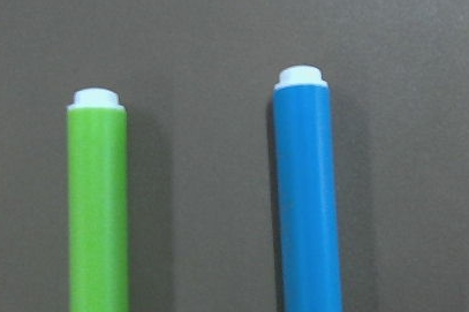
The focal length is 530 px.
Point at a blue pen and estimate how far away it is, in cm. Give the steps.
Pixel: (311, 280)
Endpoints: (282, 241), (337, 238)
Span in pixels = √((337 − 282)² + (241 − 238)²) = 55 px
Actual span ≈ 1.5 cm
Depth = focal length × actual span / span in pixels = 530 × 1.5 / 55 = 14.5 cm
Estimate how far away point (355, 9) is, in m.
0.161
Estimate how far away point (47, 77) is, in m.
0.160
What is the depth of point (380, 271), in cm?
15.4
